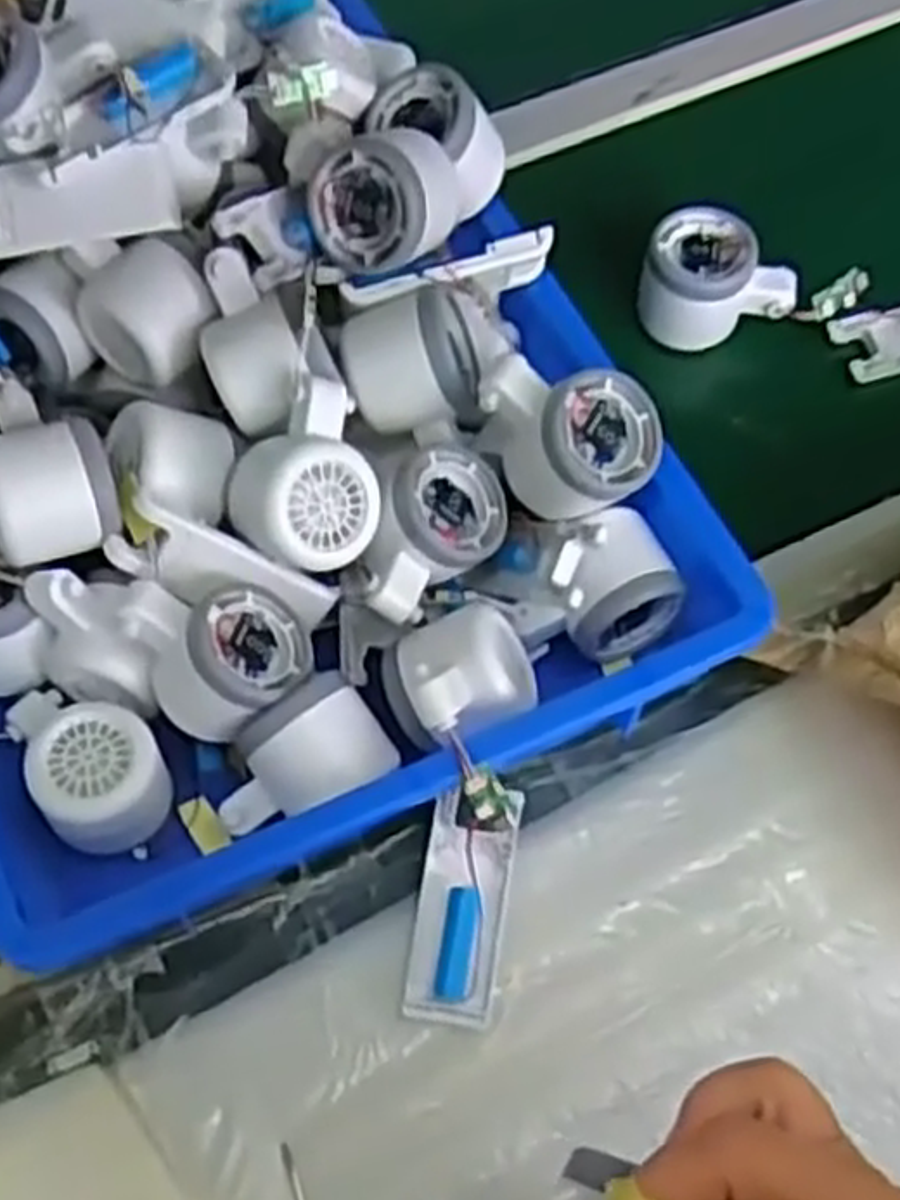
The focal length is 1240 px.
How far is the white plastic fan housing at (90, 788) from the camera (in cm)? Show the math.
Endpoints: (99, 701), (99, 856)
Physical size ≈ 7.0 cm
Size in pixels = 856 - 701 = 155 px
Distance = focal length × physical size / size in pixels = 1240 × 7.0 / 155 = 56.0 cm
